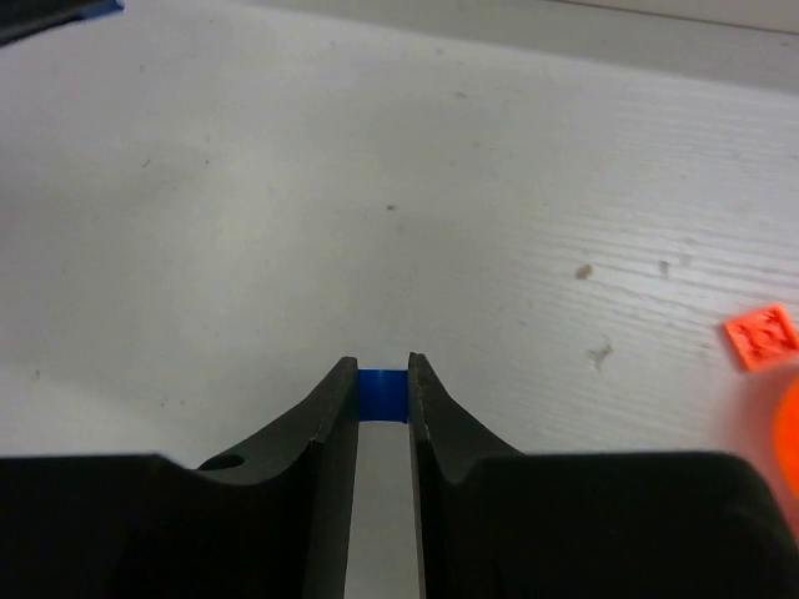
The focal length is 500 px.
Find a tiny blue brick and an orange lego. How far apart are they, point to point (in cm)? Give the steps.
Tiny blue brick: pixel (381, 387), depth ≈ 13.4 cm
Orange lego: pixel (764, 337), depth ≈ 14.6 cm
Gap in the image plane ≈ 11.5 cm
Depth gap = 14.6 - 13.4 = 1.2 cm
Total distance = sqrt(gap in the image plane^2 + depth gap^2) = sqrt(11.5^2 + 1.2^2) = 11.6 cm
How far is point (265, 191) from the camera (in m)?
0.194
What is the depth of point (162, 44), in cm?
21.7
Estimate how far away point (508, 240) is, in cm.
16.9
